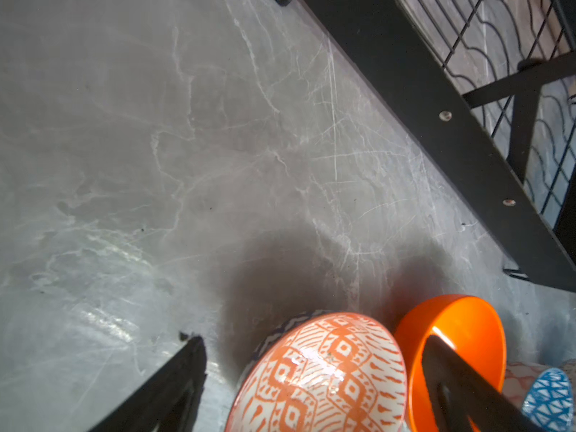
If the image were cropped to keep only x < width / 2, would the part of the dish rack near <511, 83> be cut out? yes
For a grab at the centre of this view, which way would the grab be too far relative to the dish rack near <511, 83>, right or left? left
